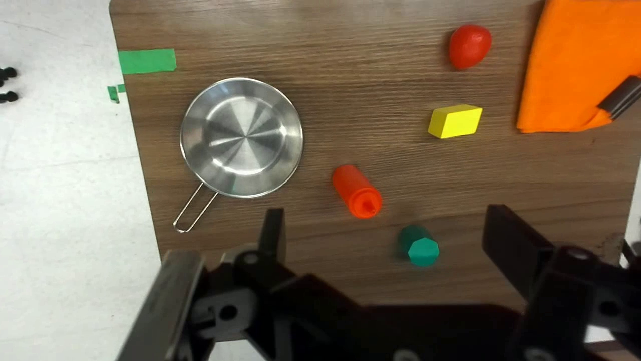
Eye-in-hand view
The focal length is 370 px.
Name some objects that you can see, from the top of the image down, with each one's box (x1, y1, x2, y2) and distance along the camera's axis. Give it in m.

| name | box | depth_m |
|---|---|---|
| orange cloth | [517, 0, 641, 133] | 0.439 |
| red toy tomato | [449, 25, 491, 70] | 0.401 |
| silver metal pan | [173, 78, 303, 233] | 0.436 |
| yellow block | [428, 104, 483, 139] | 0.421 |
| orange bottle | [332, 165, 382, 219] | 0.391 |
| green hexagonal block | [398, 225, 440, 267] | 0.418 |

